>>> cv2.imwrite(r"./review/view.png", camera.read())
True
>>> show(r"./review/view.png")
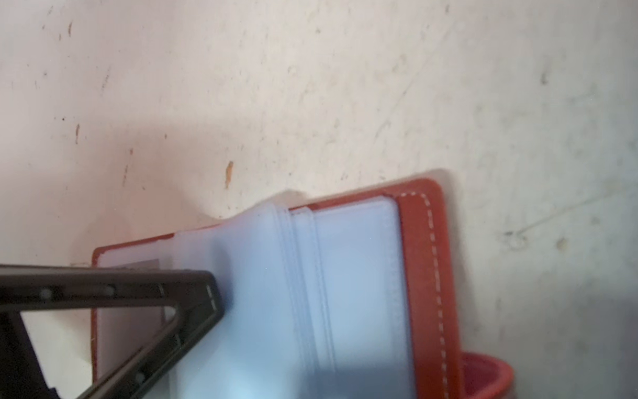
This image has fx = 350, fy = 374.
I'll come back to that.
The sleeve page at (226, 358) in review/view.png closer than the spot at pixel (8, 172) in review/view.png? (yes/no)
Yes
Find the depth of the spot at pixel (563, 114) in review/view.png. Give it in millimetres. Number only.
85
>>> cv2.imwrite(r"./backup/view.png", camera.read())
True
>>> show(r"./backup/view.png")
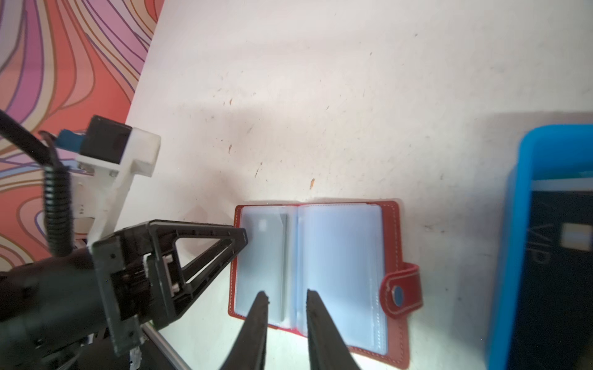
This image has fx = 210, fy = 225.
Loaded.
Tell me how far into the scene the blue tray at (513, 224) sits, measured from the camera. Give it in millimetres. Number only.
98
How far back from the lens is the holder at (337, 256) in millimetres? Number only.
167
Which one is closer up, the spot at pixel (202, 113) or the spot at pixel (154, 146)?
spot at pixel (154, 146)
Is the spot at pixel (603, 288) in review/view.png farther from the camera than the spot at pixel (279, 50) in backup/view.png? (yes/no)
No
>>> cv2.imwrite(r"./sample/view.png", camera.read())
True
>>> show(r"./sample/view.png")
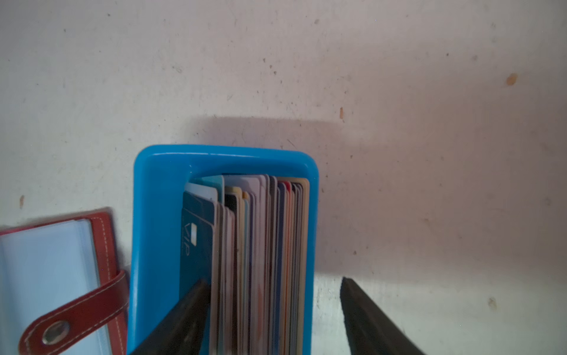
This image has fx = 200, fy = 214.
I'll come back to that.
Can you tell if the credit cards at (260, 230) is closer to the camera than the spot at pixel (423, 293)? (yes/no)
Yes
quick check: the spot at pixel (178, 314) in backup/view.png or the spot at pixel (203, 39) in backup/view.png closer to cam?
spot at pixel (178, 314) in backup/view.png
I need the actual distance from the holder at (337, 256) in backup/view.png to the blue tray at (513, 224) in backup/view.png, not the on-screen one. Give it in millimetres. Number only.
102
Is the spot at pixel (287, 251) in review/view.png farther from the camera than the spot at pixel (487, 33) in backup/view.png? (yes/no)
No
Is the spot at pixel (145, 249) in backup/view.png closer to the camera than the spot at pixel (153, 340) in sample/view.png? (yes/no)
No
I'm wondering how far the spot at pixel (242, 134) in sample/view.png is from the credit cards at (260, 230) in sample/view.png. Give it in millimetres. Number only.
70
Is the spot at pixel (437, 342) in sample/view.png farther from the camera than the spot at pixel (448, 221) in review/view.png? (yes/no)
Yes
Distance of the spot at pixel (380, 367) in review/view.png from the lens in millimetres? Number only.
90
